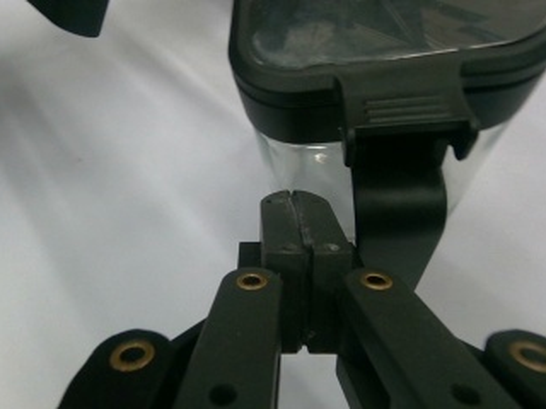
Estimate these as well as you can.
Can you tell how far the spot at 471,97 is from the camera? Somewhere near 3.3 inches.
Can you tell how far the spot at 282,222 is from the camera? Somewhere near 3.5 inches.
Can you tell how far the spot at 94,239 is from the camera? Somewhere near 6.8 inches.
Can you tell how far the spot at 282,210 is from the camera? Somewhere near 3.7 inches.
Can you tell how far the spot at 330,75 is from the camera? Somewhere near 3.3 inches.
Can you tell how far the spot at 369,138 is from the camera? Somewhere near 3.0 inches.
